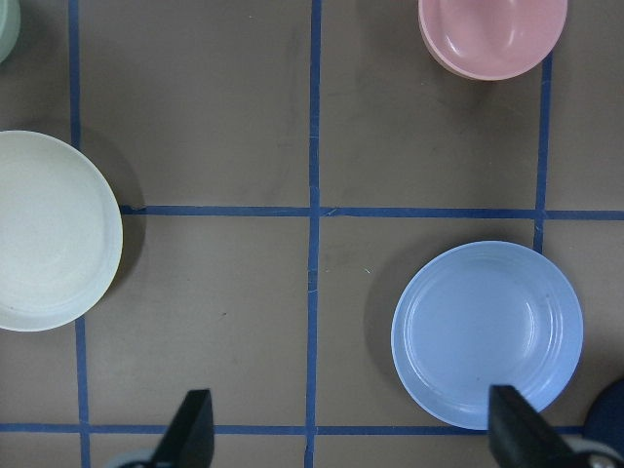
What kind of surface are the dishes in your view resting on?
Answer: A flat grey-brown surface with a taped grid
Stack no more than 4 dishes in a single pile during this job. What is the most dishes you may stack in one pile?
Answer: You may stack at most 4 dishes in one pile.
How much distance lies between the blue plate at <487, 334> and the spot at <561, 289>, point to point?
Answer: Measured point to point, the blue plate at <487, 334> and the spot at <561, 289> are 0.09 m apart.
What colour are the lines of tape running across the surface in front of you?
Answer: Dark blue
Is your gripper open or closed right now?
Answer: Your gripper is open, with its fingers spread wide apart.
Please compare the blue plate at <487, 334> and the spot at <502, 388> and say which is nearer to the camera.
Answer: In this photo, of the blue plate at <487, 334> and the spot at <502, 388>, the one closer to the camera is the spot at <502, 388>.
